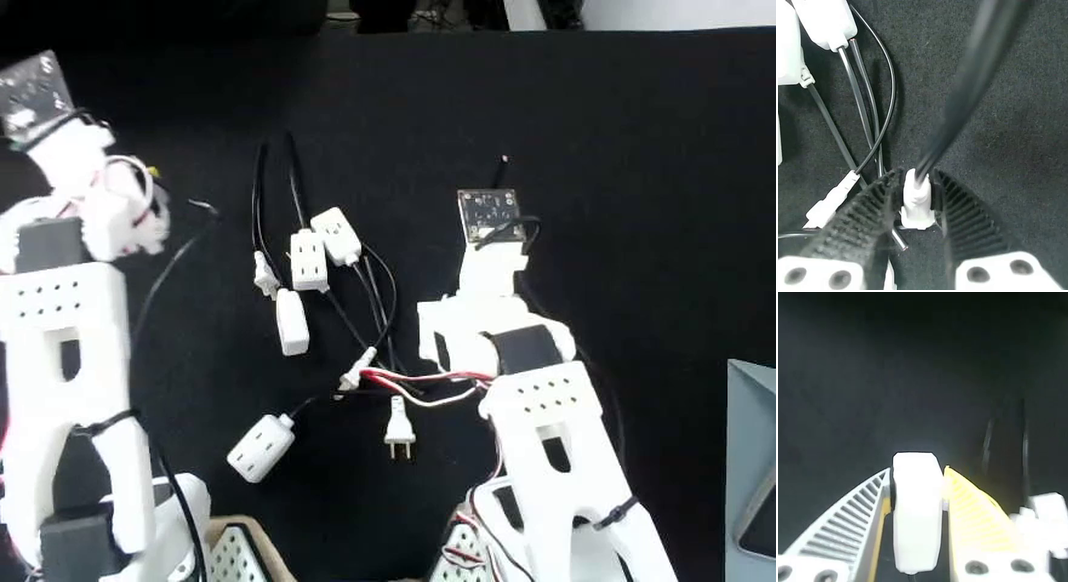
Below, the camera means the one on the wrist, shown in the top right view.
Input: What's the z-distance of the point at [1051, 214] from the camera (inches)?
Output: about 6.8 inches
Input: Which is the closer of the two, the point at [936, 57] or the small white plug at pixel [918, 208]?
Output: the small white plug at pixel [918, 208]
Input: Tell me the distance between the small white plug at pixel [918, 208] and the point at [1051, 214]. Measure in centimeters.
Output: about 9.7 centimeters
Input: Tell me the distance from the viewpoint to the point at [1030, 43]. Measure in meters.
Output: about 0.173 meters
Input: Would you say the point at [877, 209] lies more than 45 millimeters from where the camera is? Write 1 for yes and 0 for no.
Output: 1
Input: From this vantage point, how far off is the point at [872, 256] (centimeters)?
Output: about 8.4 centimeters
